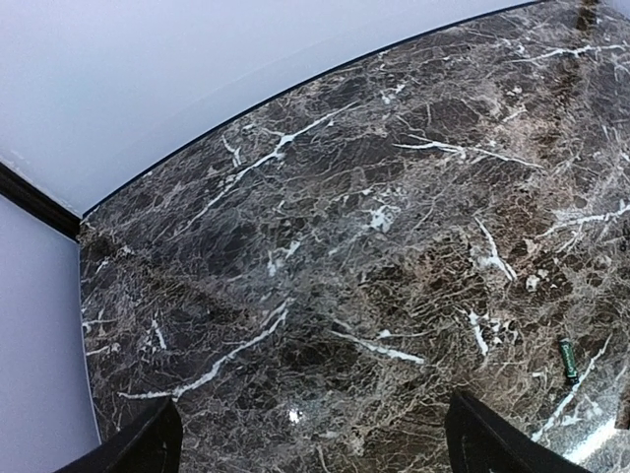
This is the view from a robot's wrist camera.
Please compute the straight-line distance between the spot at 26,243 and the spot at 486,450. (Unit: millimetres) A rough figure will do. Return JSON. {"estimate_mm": 564}
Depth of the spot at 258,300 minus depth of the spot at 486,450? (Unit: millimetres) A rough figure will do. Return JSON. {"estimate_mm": 260}
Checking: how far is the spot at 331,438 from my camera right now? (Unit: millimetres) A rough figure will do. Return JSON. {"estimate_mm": 250}
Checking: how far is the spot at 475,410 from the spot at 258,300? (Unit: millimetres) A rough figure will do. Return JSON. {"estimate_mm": 268}
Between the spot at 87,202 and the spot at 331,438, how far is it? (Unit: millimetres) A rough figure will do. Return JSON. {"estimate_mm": 514}
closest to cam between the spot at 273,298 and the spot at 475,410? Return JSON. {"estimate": "spot at 475,410"}
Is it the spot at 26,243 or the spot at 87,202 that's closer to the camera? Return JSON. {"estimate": "spot at 26,243"}
